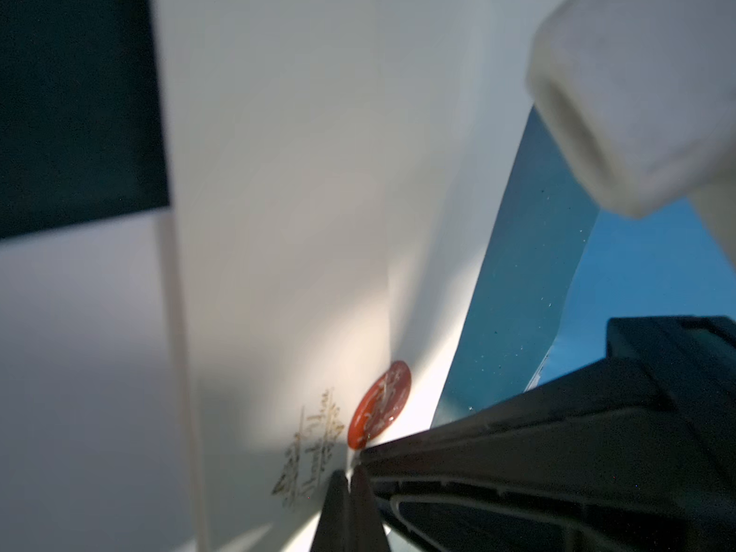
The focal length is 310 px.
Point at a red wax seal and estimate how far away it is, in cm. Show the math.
Pixel: (381, 404)
Edges: (349, 446), (409, 370)
Size in the image = √((409 − 349)² + (446 − 370)²) = 97 px
Physical size ≈ 2.9 cm
Depth = focal length × physical size / size in the image = 310 × 2.9 / 97 = 9.3 cm
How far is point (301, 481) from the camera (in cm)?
7.7
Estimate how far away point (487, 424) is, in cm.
8.4
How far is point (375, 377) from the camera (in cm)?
8.8
